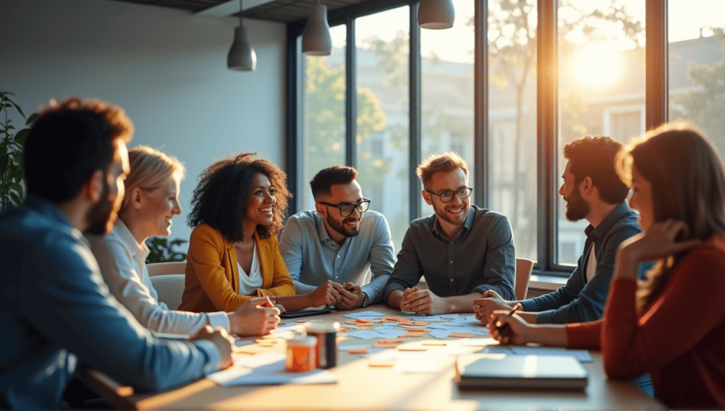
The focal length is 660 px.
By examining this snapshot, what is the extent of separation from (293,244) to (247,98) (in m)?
3.11

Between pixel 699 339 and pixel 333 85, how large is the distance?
16.2 ft

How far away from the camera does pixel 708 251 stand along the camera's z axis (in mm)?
1493

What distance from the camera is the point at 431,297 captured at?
8.89 feet

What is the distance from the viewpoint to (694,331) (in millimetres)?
1474

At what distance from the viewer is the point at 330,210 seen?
351 cm

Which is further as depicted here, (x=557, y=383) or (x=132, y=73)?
(x=132, y=73)

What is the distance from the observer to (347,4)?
5730 millimetres

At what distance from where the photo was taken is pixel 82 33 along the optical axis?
5.42 meters

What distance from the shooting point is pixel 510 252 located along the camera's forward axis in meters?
3.16

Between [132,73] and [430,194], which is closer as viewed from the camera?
[430,194]

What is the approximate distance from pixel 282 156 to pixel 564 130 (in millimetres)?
2998

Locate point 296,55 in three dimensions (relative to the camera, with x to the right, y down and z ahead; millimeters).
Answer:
(-645, -1458, 6469)

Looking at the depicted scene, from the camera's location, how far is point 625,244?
1655mm

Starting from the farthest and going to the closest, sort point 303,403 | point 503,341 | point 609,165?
point 609,165 → point 503,341 → point 303,403

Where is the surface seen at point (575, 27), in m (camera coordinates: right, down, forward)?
(1.38, -1.15, 4.31)

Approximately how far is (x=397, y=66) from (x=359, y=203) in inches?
92.0

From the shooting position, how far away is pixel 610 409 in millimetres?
1446

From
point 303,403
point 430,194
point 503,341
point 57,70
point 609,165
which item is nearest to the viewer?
point 303,403

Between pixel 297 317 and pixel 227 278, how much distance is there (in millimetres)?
374

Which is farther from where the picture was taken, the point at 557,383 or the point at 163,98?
the point at 163,98

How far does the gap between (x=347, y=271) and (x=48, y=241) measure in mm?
2353

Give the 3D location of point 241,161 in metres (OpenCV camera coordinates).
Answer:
(-0.57, -0.21, 3.12)
